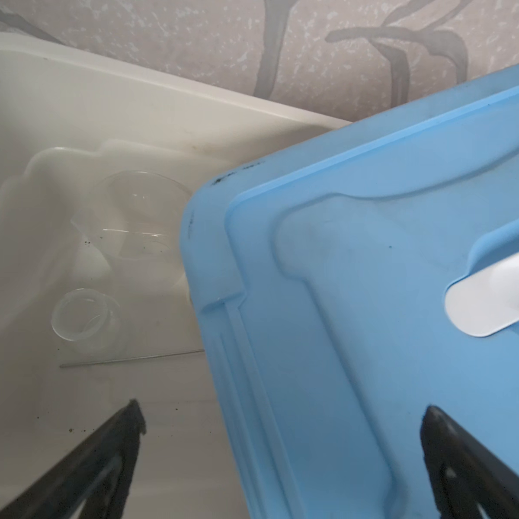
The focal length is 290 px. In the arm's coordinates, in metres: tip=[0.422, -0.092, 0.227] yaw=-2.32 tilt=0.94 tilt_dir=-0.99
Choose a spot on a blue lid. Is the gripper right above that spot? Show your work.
Blue lid: pixel (331, 238)
Spot straight below the gripper: (208, 413)
Error right in the image ≈ 0.037 m
Error up in the image ≈ 0.081 m
Image right, in the arm's axes = (cos(yaw), sin(yaw)) = (cos(-2.32), sin(-2.32)) = (-0.681, -0.732)
Image up, in the arm's axes = (-sin(yaw), cos(yaw)) = (0.732, -0.681)
Move = error right × image right + error up × image up = 0.037 × (-0.681, -0.732) + 0.081 × (0.732, -0.681) = (0.034, -0.082) m
Goal = tip + move = (0.422, -0.092) + (0.034, -0.082) = (0.456, -0.174) m
Length of the move = √(0.034² + (-0.082)²) = 0.089 m
Lined up (within 0.02 m)? 0.089 ≥ 0.02, so no
